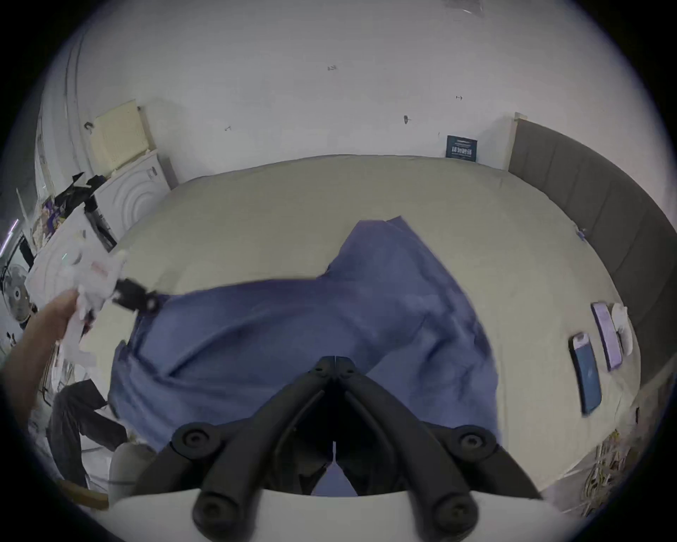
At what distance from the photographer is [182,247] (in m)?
0.452

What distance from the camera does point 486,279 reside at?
0.285 metres

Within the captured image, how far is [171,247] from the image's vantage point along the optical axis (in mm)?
466

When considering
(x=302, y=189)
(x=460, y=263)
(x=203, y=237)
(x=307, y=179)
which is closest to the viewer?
(x=460, y=263)

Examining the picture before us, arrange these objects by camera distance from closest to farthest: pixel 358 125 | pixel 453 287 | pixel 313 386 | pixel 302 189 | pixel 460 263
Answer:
pixel 313 386, pixel 453 287, pixel 460 263, pixel 302 189, pixel 358 125

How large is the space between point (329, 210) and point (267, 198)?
238 millimetres

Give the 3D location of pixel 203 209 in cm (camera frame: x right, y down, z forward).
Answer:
(-50.2, -23.0, 61.5)

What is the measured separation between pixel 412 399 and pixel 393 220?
13.47 inches

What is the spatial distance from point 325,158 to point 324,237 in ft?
2.192

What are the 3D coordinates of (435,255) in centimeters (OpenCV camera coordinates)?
(17.5, -2.9, 33.4)

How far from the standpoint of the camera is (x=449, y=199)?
48.1 cm

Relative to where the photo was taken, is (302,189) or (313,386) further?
(302,189)

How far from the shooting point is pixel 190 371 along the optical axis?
0.222 m

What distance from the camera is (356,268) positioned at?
30.8 cm

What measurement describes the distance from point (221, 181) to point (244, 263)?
794mm

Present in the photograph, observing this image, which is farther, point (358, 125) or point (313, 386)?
point (358, 125)

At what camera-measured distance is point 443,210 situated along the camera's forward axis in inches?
17.38

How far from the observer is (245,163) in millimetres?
1014

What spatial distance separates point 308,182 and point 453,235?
1.610 ft

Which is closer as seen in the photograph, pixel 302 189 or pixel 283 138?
pixel 302 189

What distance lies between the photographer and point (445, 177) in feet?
1.951

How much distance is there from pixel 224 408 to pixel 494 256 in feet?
1.687

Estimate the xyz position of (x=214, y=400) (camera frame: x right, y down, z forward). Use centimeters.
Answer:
(-16.5, 17.2, 19.6)
